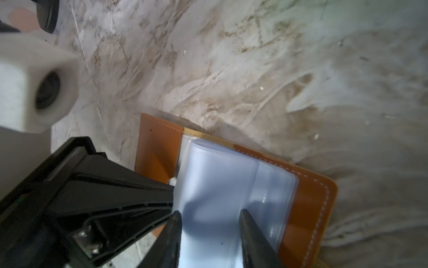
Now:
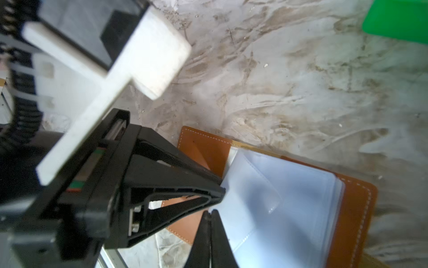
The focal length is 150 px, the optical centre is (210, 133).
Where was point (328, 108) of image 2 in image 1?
[246, 74]
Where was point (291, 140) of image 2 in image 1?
[220, 122]
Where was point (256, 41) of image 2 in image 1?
[173, 32]
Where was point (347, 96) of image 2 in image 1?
[260, 52]
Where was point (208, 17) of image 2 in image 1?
[135, 27]
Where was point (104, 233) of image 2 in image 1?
moved
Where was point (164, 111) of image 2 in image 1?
[123, 129]
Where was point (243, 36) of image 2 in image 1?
[162, 31]
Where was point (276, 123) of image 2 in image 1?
[205, 108]
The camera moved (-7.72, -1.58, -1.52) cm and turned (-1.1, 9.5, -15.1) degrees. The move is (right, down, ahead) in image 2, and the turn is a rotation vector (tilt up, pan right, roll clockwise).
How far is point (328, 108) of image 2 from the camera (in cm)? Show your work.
Same point in image 1: (246, 74)
Lens distortion: small, but non-square pixels can throw off triangulation
Depth by eye ≈ 11.9 cm
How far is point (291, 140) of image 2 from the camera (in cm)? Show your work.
Same point in image 1: (220, 122)
Lens distortion: small
Without the rotation = (220, 122) rotated by (1.1, -9.5, 15.1) degrees = (198, 119)
Shift in x = 198 − 291 = -93 px
Pixels from centre = 198 − 210 = -12 px
Depth = (focal length × move right − pixels from centre × move ahead) / shift = (150 × (-7.72) − (-12) × (-1.52)) / (-93) = (-1158 − 18.24) / (-93) = -1176.24 / (-93) = 12.6 cm
